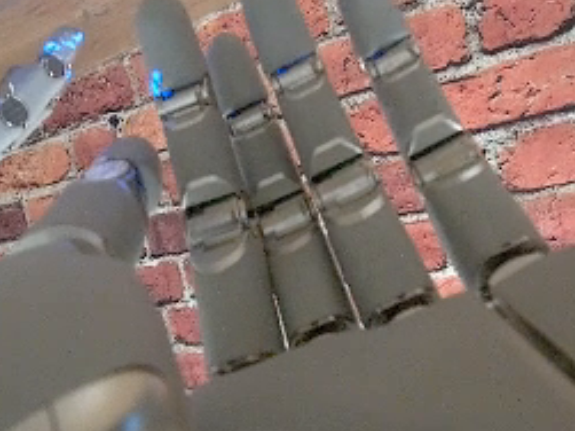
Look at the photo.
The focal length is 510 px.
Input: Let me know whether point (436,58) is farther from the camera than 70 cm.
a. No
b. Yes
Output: a. No
